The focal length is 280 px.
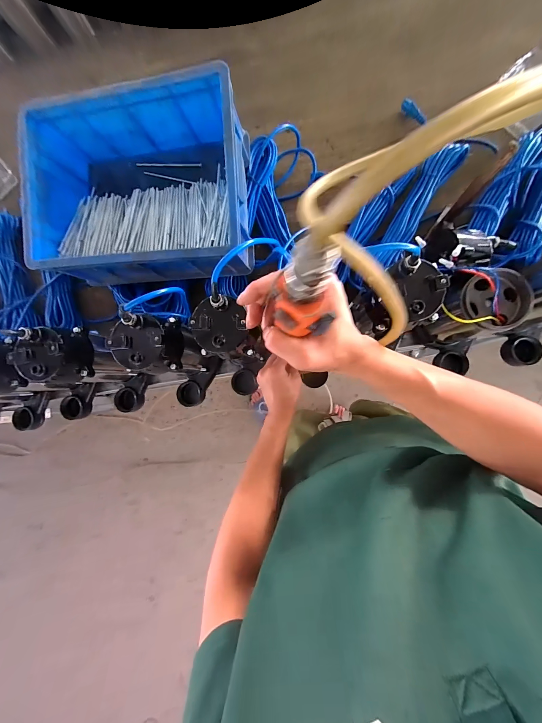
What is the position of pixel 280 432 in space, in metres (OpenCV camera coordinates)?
(0.015, 0.120, 0.473)

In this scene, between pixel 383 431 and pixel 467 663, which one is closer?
pixel 467 663

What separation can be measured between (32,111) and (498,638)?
2.940 ft

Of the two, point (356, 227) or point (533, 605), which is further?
point (356, 227)

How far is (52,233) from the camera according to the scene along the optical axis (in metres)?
0.554

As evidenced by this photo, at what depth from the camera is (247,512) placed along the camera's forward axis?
37.2 cm

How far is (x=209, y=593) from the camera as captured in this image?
318mm

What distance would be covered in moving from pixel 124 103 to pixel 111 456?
1421 mm

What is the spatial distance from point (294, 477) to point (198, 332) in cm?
26.5

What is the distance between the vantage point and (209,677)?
0.236m

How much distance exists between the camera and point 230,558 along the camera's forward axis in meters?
0.331

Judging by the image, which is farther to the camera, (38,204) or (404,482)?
(38,204)

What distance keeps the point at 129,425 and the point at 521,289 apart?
150.9cm

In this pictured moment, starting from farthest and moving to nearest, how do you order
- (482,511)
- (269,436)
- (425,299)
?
(269,436), (425,299), (482,511)

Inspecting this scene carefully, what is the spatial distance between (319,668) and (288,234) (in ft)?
2.090

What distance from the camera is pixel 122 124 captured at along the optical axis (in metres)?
0.560

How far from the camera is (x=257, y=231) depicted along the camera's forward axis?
62.6 centimetres

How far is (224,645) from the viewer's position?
0.255 meters

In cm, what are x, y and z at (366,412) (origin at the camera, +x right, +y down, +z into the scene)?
(18.2, 9.7, 53.1)

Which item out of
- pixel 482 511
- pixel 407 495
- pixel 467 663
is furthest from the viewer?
pixel 407 495

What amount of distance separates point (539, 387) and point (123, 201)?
1.807m

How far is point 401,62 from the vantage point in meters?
0.649

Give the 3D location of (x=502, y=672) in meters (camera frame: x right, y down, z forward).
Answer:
(0.129, 0.173, 0.156)
